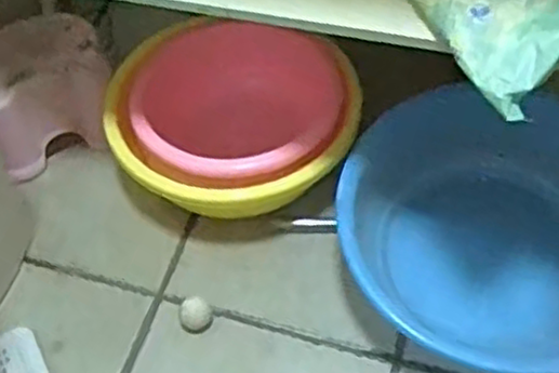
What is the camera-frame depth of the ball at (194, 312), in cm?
93.3
